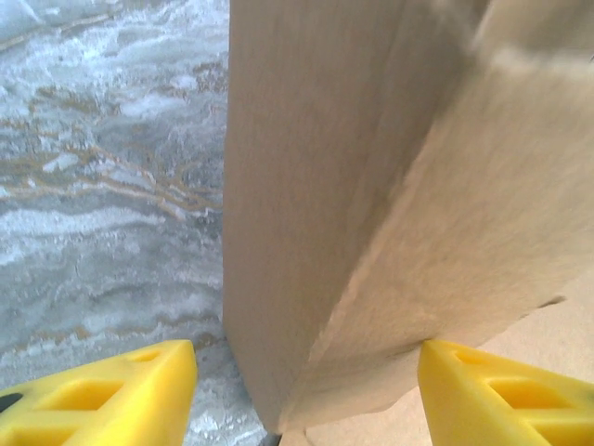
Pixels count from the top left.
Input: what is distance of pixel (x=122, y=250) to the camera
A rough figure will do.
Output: 17 centimetres
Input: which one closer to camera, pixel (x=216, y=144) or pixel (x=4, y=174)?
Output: pixel (x=4, y=174)
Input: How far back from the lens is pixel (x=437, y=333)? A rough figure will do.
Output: 9 centimetres
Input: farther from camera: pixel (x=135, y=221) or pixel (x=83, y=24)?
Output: pixel (x=83, y=24)
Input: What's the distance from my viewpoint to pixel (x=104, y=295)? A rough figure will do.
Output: 16 centimetres
